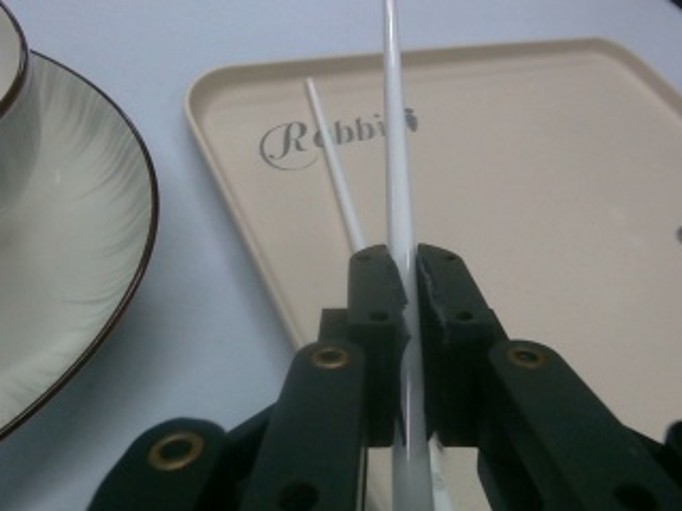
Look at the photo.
Operator: How far away from the viewer does the tray at (589, 192) sit? If it isn't there, say 'missing'.
Robot: 10.9 inches
Operator: What's the distance from my viewpoint to the dark-rimmed plate? If it isn't there, say 'missing'.
Robot: 6.5 inches
Operator: What distance separates point (455, 292) from point (348, 118)?
Robot: 7.7 inches
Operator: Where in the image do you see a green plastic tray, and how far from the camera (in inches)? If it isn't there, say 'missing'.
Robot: missing
